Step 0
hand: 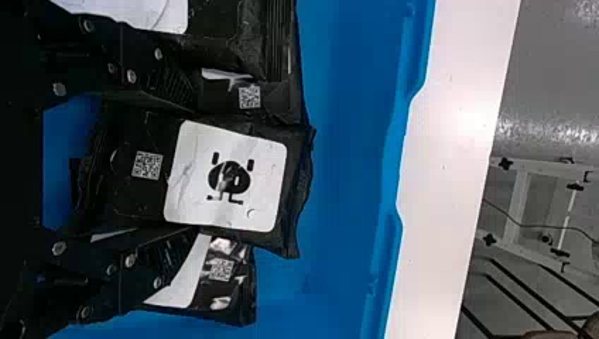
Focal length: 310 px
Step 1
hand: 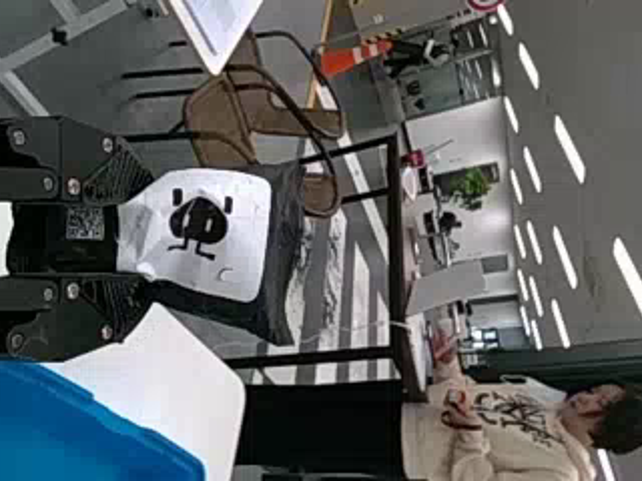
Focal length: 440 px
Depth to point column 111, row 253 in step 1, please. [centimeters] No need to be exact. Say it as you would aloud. fourteen centimetres
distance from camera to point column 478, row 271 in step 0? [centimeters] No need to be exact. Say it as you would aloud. one hundred sixty-one centimetres
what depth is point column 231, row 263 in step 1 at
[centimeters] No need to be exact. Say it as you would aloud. sixteen centimetres
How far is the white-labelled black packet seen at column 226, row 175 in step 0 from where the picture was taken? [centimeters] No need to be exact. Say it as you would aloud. seventeen centimetres
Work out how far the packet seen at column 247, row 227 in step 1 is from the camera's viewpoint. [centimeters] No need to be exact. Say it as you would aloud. seventeen centimetres
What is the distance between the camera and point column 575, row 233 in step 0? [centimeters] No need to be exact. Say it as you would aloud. one hundred ninety-two centimetres
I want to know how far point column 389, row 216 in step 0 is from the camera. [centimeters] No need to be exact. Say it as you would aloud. twenty centimetres
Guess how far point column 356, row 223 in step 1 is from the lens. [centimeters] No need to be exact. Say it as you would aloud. five hundred seven centimetres
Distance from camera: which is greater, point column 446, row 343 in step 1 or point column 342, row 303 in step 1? point column 342, row 303 in step 1
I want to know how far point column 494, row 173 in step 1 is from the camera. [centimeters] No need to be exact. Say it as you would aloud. nine hundred sixty-five centimetres
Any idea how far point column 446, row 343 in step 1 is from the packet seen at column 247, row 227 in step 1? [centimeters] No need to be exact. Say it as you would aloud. one hundred sixty-three centimetres
